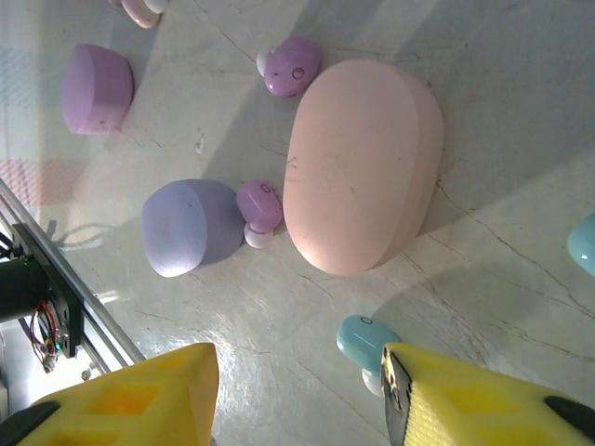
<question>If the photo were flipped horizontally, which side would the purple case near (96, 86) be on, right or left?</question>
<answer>right</answer>
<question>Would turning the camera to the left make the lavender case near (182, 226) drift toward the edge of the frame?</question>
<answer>no</answer>
